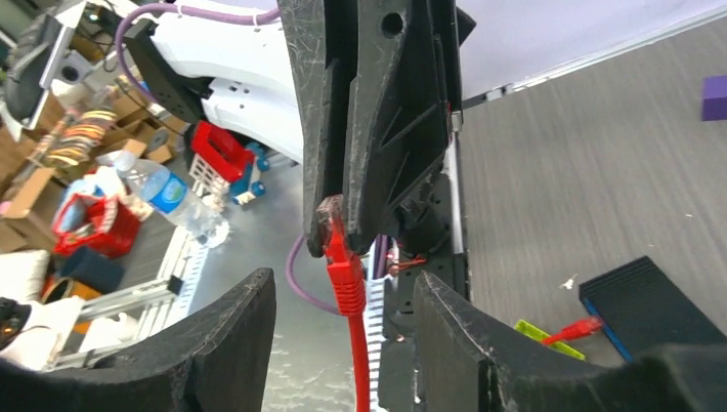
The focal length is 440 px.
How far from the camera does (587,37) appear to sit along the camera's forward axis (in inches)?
26.30

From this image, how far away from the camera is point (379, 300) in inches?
21.27

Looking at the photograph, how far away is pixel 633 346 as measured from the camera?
0.360 metres

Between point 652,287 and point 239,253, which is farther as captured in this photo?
point 239,253

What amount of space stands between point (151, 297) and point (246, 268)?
0.695ft

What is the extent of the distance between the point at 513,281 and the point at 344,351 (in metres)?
0.210

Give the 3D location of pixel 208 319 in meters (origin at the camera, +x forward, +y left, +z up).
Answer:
(0.095, 0.034, -0.025)

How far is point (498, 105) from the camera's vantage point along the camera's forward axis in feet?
2.142

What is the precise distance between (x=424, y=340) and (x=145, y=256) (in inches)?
107.93

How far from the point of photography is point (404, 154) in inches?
7.34

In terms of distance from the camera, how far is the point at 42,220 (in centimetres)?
290.7

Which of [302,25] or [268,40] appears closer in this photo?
[302,25]

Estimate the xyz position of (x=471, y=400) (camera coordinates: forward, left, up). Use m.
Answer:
(0.075, -0.019, -0.034)

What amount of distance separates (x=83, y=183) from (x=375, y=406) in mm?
3078

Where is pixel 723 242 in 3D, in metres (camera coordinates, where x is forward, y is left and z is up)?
(0.398, -0.321, -0.033)

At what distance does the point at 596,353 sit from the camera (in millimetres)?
392

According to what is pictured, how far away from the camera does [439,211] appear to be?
570mm

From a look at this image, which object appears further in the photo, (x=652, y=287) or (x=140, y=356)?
(x=652, y=287)

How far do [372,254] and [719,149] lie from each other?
0.393m

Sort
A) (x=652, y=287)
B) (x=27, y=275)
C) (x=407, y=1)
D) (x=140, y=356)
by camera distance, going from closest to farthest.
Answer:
(x=140, y=356) → (x=407, y=1) → (x=652, y=287) → (x=27, y=275)

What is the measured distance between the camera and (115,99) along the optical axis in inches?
131.64

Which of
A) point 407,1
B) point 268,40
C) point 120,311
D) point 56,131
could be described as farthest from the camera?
point 56,131

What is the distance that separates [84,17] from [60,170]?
3.038 m
